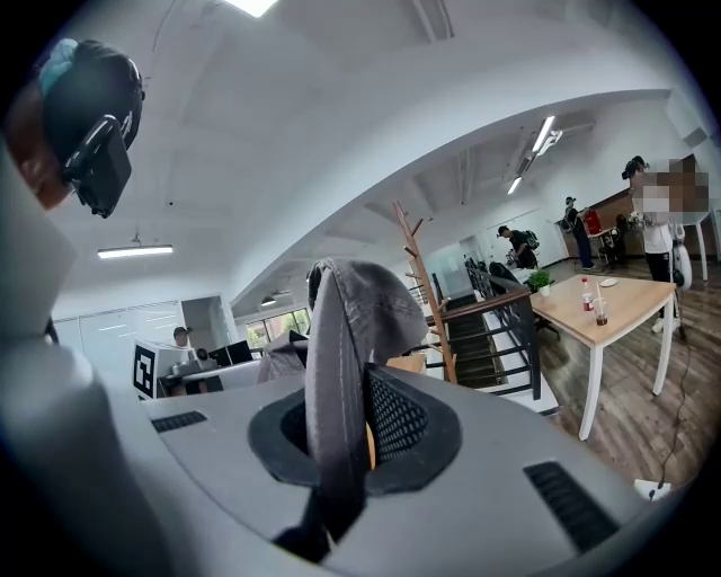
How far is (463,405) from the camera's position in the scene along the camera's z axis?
0.05 m

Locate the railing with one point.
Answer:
(500, 328)

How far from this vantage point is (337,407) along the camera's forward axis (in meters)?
0.07

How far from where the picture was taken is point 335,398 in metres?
0.07

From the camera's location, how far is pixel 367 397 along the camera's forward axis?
0.282 feet

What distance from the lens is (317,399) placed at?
2.48 inches

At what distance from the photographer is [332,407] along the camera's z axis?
0.06 m
